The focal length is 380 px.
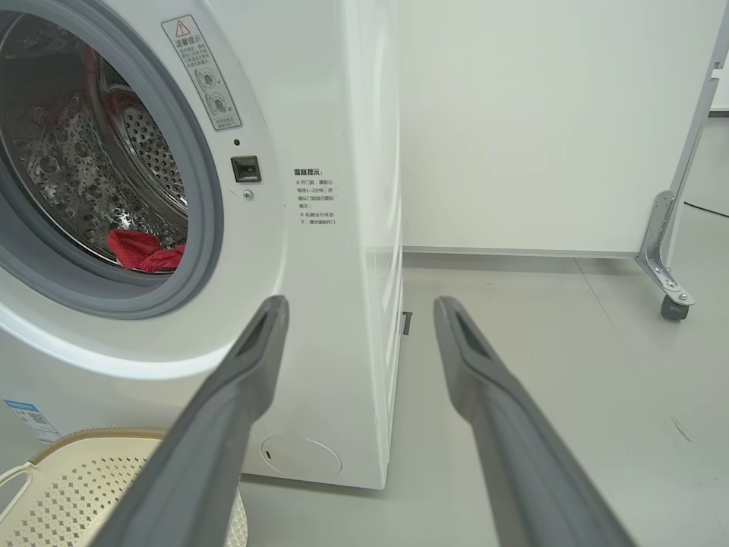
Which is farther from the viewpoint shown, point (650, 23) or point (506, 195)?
point (506, 195)

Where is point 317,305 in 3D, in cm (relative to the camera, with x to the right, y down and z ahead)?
(-4.1, 2.8, 32.5)

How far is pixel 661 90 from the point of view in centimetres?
68.7

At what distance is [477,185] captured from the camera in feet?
2.754

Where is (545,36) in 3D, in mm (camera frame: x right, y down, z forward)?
(322, -422, 666)

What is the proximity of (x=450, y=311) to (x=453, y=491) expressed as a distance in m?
0.500

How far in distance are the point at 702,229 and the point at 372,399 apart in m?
1.247

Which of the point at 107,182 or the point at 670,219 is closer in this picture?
the point at 107,182

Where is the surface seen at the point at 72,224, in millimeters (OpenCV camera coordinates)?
(-381, -64, 461)

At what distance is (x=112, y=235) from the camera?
426 mm

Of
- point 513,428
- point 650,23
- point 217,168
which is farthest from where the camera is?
point 650,23

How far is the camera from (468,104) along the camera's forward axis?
74.8 cm

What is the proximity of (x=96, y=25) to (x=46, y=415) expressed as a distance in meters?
0.527

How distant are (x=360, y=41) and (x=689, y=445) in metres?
0.686

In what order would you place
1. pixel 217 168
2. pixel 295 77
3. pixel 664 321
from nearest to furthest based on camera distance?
pixel 295 77, pixel 217 168, pixel 664 321

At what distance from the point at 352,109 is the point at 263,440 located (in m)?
0.390

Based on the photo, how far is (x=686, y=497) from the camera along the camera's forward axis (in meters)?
0.479

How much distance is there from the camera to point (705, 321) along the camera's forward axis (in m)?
0.767

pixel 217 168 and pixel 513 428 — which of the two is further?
pixel 217 168

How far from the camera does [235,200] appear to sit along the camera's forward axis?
300 millimetres

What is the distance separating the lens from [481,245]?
3.031 feet

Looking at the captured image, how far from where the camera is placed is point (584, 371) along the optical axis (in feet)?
2.217

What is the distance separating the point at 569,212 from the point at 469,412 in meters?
0.893
